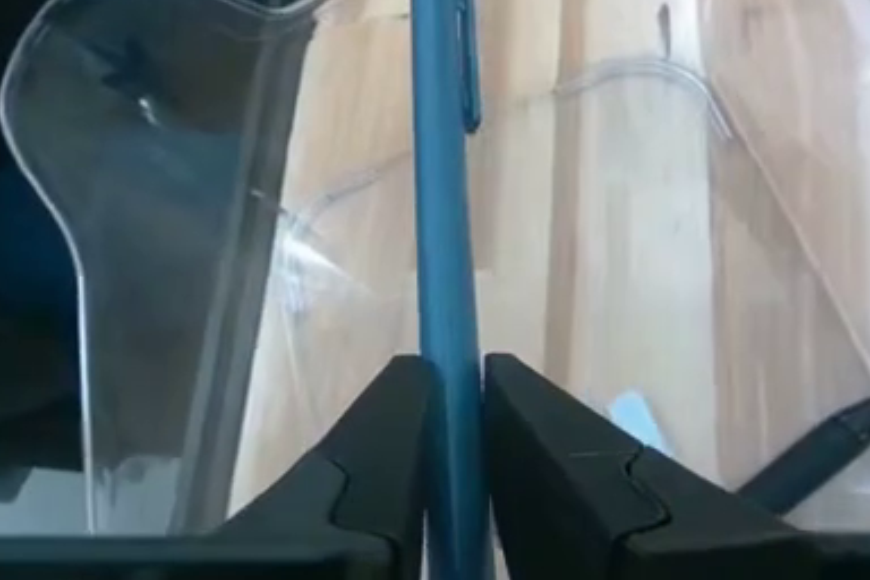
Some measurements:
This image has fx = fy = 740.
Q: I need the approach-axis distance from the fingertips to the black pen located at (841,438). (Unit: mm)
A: Approx. 49 millimetres.
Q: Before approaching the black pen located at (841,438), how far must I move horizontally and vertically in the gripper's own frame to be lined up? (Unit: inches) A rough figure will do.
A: 4 inches to the right, 2 inches down.
